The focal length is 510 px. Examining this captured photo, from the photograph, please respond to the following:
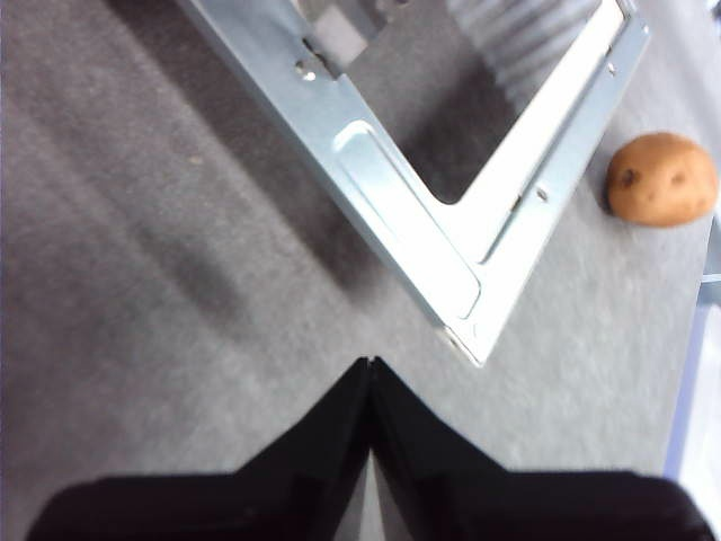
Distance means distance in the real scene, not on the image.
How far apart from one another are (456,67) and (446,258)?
0.144 m

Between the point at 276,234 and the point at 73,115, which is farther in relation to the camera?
the point at 276,234

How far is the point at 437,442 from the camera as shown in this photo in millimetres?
87

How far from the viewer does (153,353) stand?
0.149 meters

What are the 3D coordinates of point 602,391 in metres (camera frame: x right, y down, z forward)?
(0.142, 0.074, 0.314)

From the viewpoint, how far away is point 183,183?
0.164 m

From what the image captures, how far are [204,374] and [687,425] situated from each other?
39.4 cm

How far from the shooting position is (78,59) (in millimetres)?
150

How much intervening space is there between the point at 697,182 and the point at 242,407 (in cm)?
31.7

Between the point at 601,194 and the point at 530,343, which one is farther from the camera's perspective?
the point at 601,194

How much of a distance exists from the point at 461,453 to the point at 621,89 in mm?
268

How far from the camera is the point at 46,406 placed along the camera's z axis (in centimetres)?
13.0

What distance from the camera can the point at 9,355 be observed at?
12.7cm

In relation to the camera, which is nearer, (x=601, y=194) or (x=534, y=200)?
(x=534, y=200)

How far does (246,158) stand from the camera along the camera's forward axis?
0.180 meters

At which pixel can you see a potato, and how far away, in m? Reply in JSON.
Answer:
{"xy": [661, 178], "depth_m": 0.322}

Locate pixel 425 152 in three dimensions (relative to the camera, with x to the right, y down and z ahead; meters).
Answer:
(0.026, -0.056, 0.242)

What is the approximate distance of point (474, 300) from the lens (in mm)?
175
